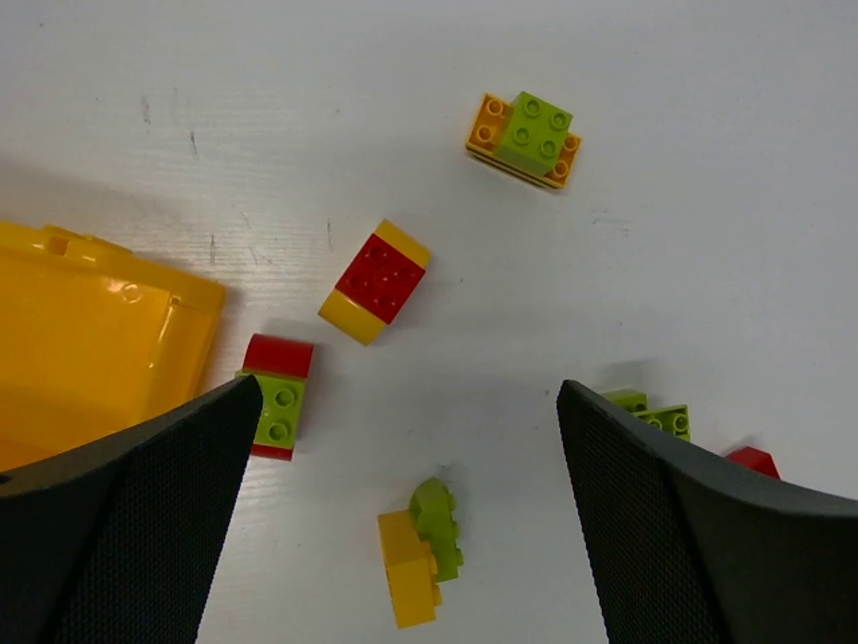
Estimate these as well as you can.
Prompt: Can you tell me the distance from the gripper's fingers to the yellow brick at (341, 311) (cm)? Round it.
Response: 12 centimeters

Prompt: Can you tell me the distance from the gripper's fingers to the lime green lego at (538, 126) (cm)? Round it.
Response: 19 centimeters

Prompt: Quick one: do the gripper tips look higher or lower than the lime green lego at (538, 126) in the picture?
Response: lower

